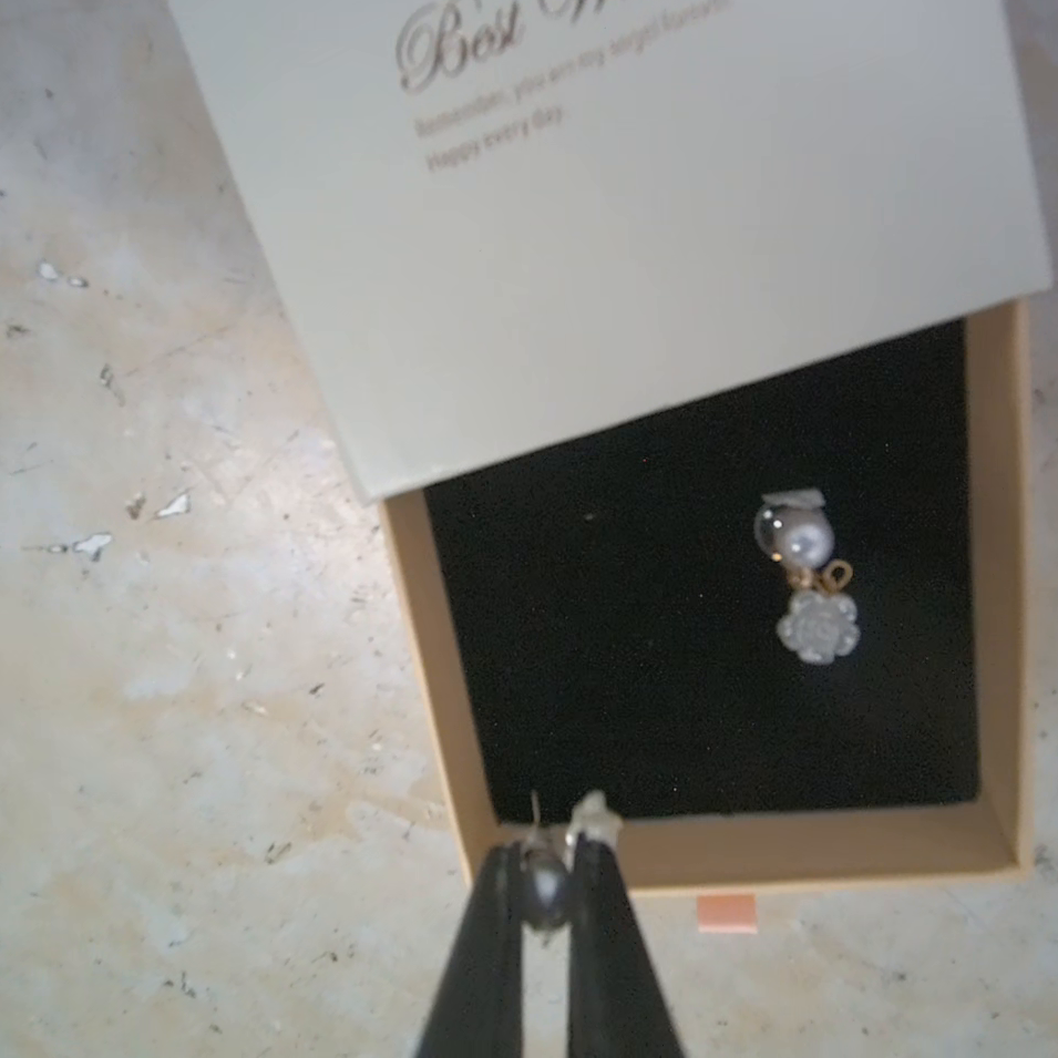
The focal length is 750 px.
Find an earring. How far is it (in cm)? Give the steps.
Location: (820, 630)
Endpoints: (789, 492), (829, 663)
Apparent size = sqrt((829 - 789)^2 + (663 - 492)^2) = 176 px
Real size: about 2.9 cm
Distance = focal length * real size / apparent size = 750 * 2.9 / 176 = 12.4 cm
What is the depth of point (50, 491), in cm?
16.0
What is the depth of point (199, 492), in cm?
15.4
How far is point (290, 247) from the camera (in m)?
0.101
